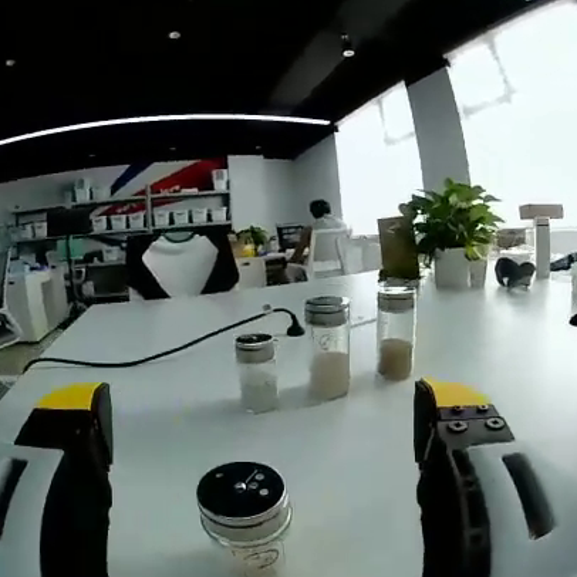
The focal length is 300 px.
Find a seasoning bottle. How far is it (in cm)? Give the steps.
Position in the image: (253, 348)
Opposite edges: (239, 375), (276, 370)
Apparent span = √((276 - 239)² + (375 - 370)²) = 37 px
True span ≈ 4.1 cm
Depth = focal length · true span / apparent span = 300 · 4.1 / 37 = 33.2 cm
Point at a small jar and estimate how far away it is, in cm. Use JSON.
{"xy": [330, 310], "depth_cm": 32.3}
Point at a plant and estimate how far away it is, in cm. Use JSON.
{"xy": [456, 218], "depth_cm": 79.9}
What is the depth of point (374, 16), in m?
1.815
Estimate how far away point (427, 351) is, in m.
0.419
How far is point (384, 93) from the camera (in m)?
2.948
